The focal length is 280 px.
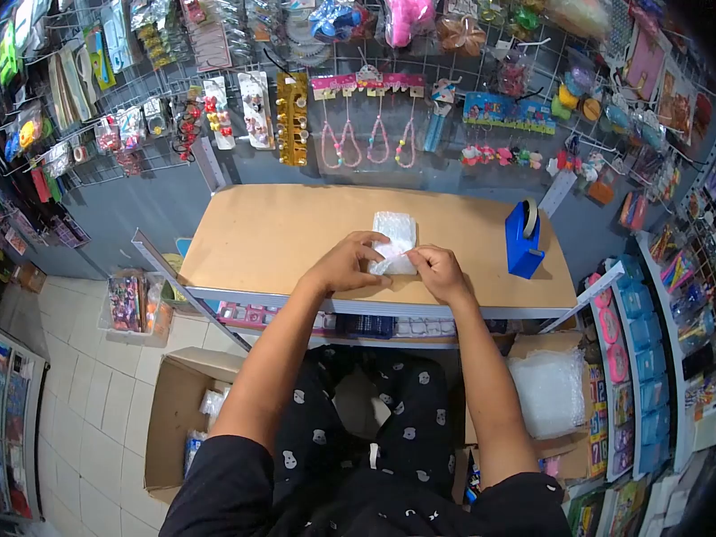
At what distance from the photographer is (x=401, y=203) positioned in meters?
0.599

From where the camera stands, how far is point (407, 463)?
0.475 m

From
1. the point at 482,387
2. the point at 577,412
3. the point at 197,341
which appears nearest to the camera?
the point at 482,387

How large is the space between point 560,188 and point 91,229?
1.950 m

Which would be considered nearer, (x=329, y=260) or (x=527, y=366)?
(x=329, y=260)

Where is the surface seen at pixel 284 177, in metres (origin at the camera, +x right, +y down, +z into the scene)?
(-0.185, -0.234, 0.663)

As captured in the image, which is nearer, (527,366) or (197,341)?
(527,366)

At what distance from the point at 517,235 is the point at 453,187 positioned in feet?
0.712

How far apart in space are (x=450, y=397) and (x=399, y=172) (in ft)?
1.910

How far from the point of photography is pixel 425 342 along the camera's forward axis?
2.198 feet

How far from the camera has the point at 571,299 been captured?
0.488 meters

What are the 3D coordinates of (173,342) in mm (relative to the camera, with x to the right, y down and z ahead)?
(-917, 371, 1115)

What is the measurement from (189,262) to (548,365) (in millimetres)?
954

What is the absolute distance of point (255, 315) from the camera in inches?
25.64

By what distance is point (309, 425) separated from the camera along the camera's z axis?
54.1 cm

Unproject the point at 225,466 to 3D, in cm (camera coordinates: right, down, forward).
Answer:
(-14.2, 21.7, 21.8)

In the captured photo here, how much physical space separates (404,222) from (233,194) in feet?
1.339

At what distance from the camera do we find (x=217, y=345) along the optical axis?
3.858 ft

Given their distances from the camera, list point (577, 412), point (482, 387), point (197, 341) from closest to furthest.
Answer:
point (482, 387)
point (577, 412)
point (197, 341)

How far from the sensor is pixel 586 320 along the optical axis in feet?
3.674

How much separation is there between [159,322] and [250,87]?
1229mm

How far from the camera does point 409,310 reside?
69.6cm
